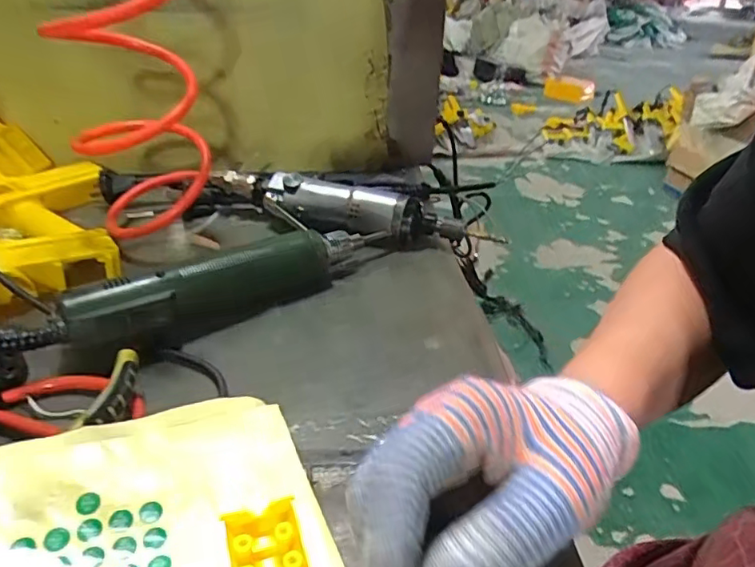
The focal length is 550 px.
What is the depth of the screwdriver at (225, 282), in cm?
39.3
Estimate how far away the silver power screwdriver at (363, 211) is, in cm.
49.4
